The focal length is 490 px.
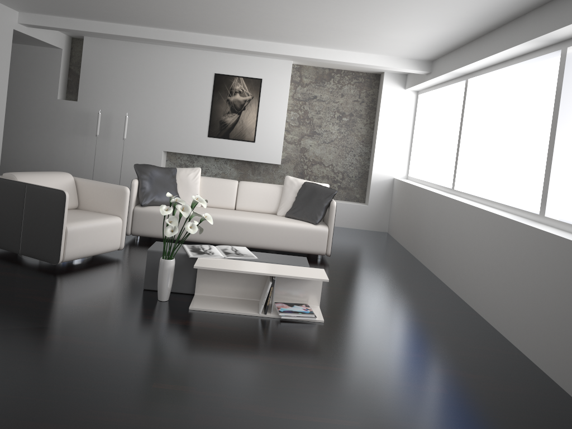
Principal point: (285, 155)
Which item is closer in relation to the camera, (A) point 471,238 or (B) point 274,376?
(B) point 274,376

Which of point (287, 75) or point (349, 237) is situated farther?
point (287, 75)

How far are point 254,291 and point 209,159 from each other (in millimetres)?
4427

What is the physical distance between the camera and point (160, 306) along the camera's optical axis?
3489mm

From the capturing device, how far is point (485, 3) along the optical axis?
150 inches

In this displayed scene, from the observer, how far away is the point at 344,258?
564 centimetres

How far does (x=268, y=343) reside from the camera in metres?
3.08

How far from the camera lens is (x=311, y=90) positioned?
797 cm

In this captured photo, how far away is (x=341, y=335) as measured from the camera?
3.33 metres

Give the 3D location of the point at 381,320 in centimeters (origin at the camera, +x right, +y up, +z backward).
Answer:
(72, -125, -372)

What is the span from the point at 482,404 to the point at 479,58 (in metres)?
3.27

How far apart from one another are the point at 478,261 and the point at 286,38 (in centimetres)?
335

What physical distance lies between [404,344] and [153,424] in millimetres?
1822

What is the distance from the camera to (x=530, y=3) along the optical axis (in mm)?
3681

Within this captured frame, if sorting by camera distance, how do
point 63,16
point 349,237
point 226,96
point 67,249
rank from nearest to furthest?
point 67,249 < point 63,16 < point 349,237 < point 226,96

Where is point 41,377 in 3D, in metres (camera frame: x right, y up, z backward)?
(-1.18, -1.07, -2.37)

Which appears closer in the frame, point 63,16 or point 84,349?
point 84,349

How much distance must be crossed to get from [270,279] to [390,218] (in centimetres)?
445

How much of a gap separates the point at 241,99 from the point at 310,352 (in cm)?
518

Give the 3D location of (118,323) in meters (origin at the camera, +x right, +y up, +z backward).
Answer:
(-1.06, -1.06, -3.12)

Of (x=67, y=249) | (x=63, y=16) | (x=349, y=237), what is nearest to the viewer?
(x=67, y=249)

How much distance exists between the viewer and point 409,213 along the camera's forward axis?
6.63 meters

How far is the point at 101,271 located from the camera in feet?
13.5
